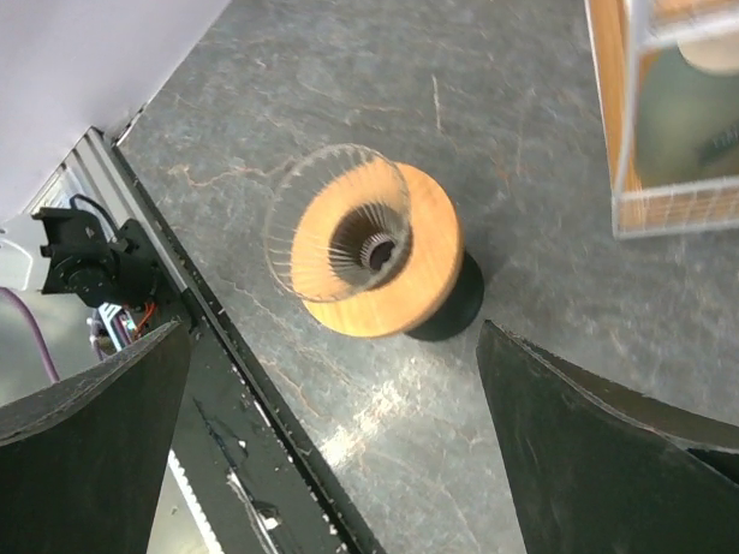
Give me the difference in range between point [440, 359] and point [625, 511], the first being farther. [meters]
Answer: ~0.378 meters
In this picture, how far from the camera is point [27, 250] (meters)?
Answer: ~0.466 meters
What depth does the camera see point [717, 350] at (meters)?
Answer: ~0.374 meters
What's the camera depth reading for point [190, 251] (meters)?
Answer: ~0.614 meters
What's the camera depth reading for point [226, 79] (meters)?
Answer: ~0.660 meters
Tell me the distance from the viewpoint to point [40, 532]. [meters]
Answer: ~0.073 meters
What is the true 3D distance from point [190, 251] to point [40, 532] (meters)?
Answer: ~0.571 meters
